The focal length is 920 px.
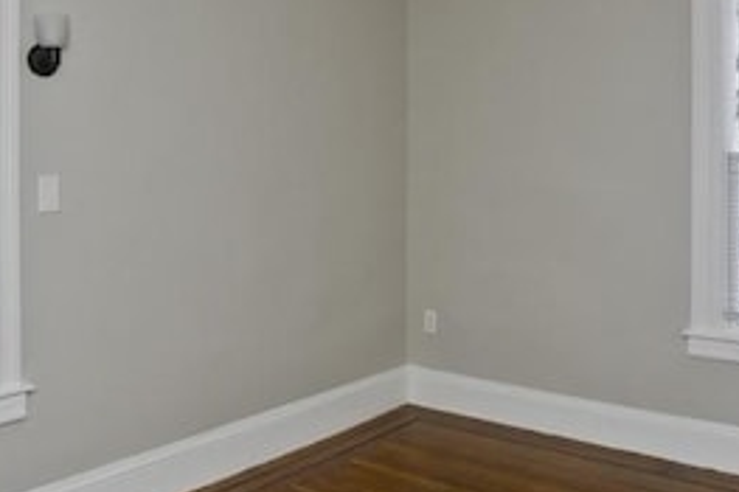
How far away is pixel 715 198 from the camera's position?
413 cm

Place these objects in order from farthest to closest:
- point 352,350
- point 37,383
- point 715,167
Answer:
point 352,350 > point 715,167 > point 37,383

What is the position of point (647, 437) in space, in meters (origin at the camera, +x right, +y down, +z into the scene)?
(1.31, 0.89, 4.43)

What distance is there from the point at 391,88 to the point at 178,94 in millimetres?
1515

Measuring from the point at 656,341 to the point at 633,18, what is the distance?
5.01ft

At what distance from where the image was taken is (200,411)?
4.01m

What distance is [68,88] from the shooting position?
11.0ft

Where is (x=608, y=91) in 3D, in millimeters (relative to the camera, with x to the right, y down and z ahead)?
(1157, -753, 4406)

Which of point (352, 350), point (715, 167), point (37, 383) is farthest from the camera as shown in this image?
point (352, 350)

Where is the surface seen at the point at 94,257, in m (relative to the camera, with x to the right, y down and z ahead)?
(-1.04, 0.04, 3.52)

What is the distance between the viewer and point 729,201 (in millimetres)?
4130

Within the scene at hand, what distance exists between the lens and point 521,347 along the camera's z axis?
4.84 m

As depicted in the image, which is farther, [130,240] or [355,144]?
[355,144]

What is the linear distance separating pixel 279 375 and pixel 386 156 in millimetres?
1336

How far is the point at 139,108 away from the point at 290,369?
4.95 feet

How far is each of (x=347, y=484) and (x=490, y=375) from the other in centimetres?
123

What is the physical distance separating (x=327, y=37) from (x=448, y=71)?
766 mm

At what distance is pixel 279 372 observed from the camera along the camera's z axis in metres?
4.41

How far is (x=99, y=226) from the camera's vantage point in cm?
353

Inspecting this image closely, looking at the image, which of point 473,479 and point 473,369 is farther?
point 473,369

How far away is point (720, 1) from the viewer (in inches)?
158

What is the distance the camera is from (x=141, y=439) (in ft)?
12.4
